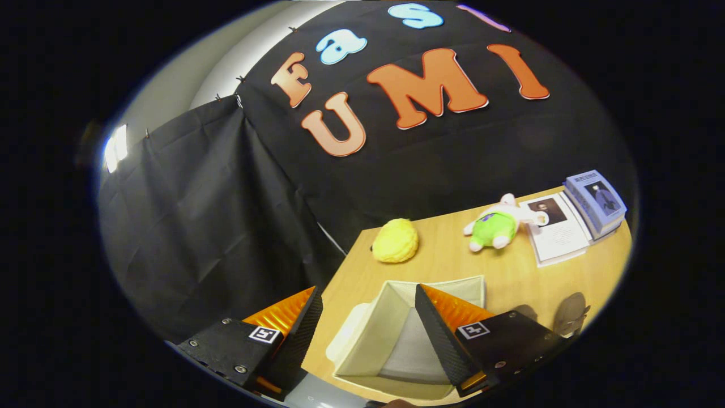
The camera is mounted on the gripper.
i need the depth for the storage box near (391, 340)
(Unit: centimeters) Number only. 29.9
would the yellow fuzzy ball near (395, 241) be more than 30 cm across no
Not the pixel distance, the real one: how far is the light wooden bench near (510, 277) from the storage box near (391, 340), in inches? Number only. 12.5
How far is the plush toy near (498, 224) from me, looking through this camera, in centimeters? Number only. 36.1
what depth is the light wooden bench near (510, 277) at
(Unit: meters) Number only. 0.315
